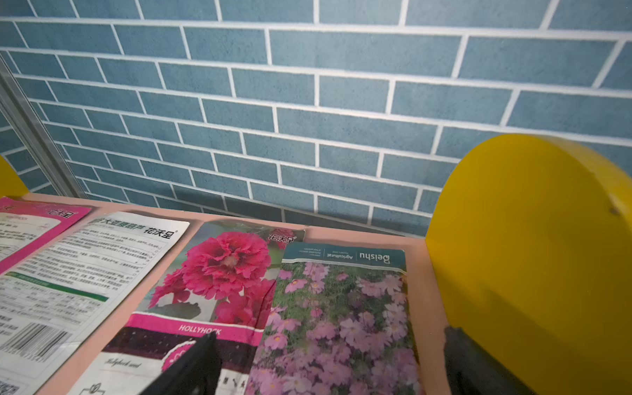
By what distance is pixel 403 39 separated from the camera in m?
0.26

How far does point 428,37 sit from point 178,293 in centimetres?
33.5

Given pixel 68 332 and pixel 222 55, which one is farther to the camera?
pixel 222 55

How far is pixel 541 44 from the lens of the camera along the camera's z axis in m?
0.22

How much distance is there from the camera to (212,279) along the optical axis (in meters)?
0.21

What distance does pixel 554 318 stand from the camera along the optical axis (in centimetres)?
9.1

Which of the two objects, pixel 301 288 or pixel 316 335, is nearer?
pixel 316 335

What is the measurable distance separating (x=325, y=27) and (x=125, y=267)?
12.05 inches

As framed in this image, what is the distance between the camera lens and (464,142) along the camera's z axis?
0.28m

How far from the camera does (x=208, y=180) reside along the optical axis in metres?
0.46

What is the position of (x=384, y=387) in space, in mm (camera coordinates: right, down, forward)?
(44, 113, 146)

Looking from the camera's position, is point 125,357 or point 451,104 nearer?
point 125,357

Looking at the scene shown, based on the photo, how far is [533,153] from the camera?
0.11 meters

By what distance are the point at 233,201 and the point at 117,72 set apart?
0.850 feet

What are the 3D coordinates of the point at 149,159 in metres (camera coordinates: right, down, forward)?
(-0.326, -0.069, 0.479)

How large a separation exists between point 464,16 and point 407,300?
0.26m

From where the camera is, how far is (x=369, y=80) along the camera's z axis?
289mm

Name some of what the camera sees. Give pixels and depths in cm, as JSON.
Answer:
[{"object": "pink-flower bag", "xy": [335, 315], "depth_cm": 18.5}, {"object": "yellow side panel", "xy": [531, 260], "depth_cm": 10.6}]
